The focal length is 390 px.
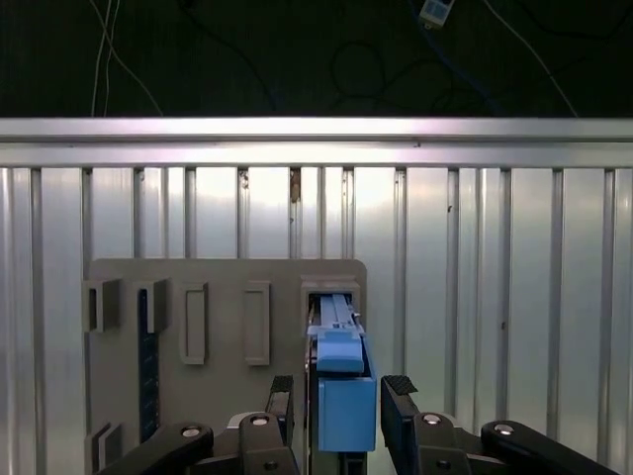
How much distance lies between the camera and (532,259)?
298 mm

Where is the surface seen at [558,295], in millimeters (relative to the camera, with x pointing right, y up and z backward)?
(188, -41, -299)

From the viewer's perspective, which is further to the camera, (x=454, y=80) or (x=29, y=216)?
(x=454, y=80)

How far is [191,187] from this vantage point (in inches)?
11.91

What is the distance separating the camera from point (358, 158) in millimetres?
298

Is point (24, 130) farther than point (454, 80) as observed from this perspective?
No

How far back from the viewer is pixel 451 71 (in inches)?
43.66

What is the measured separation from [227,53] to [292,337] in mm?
1052

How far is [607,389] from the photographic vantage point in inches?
11.80

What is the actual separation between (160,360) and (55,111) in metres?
1.155

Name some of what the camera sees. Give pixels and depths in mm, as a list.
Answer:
- disk [343,397]: 140 mm

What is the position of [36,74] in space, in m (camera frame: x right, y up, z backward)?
(-0.812, 0.488, -1.133)

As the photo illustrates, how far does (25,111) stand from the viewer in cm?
113.4

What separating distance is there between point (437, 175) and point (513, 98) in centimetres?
101.0

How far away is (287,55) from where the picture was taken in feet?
3.652

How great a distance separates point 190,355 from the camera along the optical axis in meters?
0.284

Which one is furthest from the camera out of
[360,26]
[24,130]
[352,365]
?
[360,26]

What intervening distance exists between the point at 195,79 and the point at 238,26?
0.645 feet
